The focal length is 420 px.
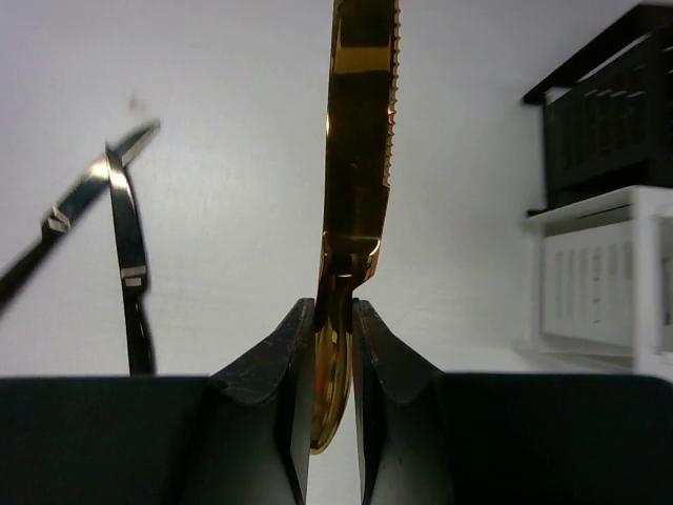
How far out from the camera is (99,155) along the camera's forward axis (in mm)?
322

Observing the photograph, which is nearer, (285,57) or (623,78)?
(623,78)

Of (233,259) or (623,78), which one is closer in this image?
(623,78)

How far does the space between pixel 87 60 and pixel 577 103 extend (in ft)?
1.249

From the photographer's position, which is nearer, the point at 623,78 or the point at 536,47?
the point at 623,78

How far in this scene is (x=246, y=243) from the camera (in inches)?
12.94

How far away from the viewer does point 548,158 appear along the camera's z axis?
0.348 m

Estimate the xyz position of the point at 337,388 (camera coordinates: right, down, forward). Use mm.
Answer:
(1, 48, 145)

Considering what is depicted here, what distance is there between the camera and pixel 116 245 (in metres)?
0.318

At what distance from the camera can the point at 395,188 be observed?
34.5 cm

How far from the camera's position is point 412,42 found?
356 mm

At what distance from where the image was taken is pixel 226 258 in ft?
1.070

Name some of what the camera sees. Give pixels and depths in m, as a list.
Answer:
- gold knife (359,158): 0.110 m
- black caddy (615,116): 0.265 m

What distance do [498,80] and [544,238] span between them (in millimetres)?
143

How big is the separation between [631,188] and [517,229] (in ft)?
0.398

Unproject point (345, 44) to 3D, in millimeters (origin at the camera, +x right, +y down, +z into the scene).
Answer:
(3, -50, 100)

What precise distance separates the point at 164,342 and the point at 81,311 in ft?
0.218

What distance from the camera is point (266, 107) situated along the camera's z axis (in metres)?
0.338
